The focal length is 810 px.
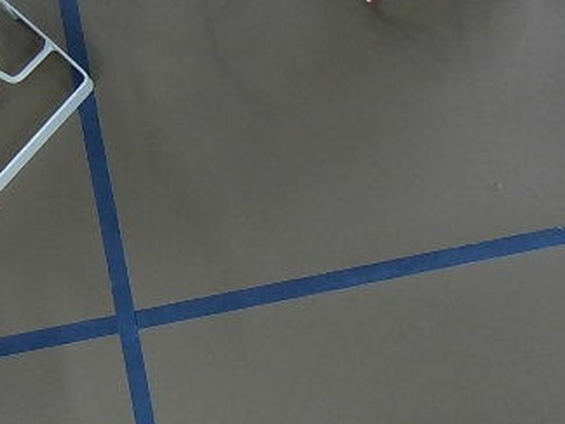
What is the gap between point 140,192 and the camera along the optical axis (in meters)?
0.430

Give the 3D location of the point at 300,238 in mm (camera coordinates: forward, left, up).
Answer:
(428, -10, -14)

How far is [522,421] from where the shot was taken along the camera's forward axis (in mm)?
416

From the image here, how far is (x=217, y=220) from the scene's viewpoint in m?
0.428

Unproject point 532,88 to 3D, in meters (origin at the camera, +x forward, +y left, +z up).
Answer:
(0.440, -0.134, 0.066)

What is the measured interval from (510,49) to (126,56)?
206 millimetres

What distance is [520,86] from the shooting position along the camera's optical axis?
1.444 ft

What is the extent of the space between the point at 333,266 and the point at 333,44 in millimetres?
119

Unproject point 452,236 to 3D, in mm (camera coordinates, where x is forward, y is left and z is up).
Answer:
(429, -90, -13)

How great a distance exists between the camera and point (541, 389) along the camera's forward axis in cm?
41.8

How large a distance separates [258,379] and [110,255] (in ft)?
0.332

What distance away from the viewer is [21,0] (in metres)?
0.443

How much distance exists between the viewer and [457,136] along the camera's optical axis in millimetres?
436

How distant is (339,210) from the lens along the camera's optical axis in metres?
0.430

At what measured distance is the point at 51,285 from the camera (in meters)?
0.423

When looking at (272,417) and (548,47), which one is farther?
(548,47)

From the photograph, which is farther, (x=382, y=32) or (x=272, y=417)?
(x=382, y=32)

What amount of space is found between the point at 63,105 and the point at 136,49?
50 mm

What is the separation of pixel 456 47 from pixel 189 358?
218 millimetres

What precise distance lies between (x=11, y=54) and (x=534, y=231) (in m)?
0.293
